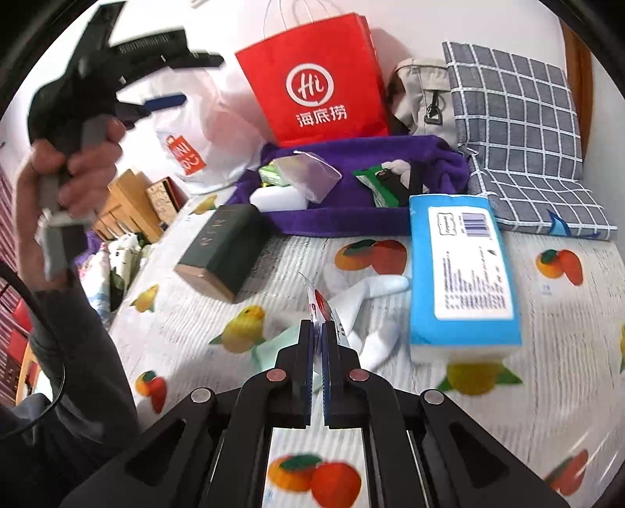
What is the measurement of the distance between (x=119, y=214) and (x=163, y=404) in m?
1.160

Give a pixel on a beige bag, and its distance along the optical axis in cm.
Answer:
(423,97), 30.9 cm

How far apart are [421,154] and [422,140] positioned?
29 mm

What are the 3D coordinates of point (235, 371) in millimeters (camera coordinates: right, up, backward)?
(-87, -113, -229)

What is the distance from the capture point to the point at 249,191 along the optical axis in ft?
1.278

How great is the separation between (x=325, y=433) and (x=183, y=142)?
0.516 meters

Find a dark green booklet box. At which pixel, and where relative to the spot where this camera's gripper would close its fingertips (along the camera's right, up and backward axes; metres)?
[222,245], offset (-0.113, 0.060, -0.139)

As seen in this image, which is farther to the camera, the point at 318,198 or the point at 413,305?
the point at 318,198

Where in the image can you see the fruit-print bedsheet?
[547,351]

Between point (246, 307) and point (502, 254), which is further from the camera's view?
point (246, 307)

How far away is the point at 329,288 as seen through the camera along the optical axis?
0.262 meters

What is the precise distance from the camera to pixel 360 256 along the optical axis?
276mm

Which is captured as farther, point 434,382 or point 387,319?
point 387,319

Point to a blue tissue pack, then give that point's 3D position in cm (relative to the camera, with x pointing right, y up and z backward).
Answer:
(462,269), at (11.3, -0.3, -16.3)

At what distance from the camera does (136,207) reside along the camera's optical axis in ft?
2.519

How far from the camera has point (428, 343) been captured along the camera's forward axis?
14.3 cm

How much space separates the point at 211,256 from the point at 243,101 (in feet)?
1.521

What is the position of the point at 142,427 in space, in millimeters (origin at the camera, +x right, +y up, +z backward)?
(-237, -219, -205)

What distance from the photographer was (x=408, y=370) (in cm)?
18.4

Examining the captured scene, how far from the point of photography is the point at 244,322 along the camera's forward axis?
269mm

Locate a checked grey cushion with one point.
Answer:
(519, 129)

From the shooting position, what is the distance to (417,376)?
6.97 inches

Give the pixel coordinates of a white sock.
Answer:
(349, 304)
